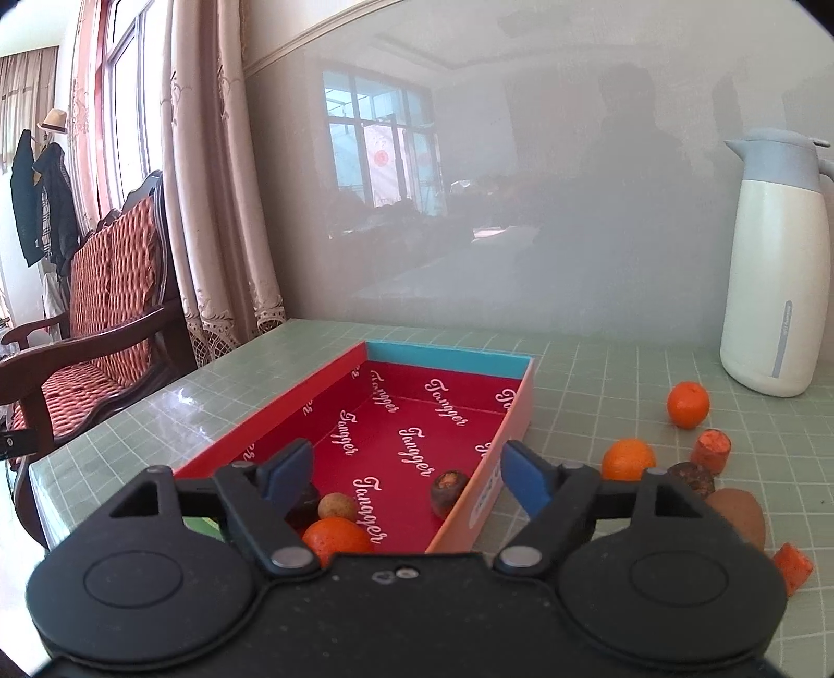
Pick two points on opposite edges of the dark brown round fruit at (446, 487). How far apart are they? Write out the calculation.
Physical size ≈ 3.0 cm
Endpoints: (432, 512), (457, 470)
Apparent size = √((457 - 432)² + (512 - 470)²) = 49 px
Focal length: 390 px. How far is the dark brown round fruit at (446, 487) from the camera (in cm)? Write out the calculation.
Distance = focal length × physical size / apparent size = 390 × 3.0 / 49 = 23.9 cm
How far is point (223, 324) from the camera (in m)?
0.68
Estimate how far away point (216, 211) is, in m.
0.64
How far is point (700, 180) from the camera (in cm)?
32.9
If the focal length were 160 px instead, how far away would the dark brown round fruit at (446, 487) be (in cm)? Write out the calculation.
Distance = focal length × physical size / apparent size = 160 × 3.0 / 49 = 9.8 cm
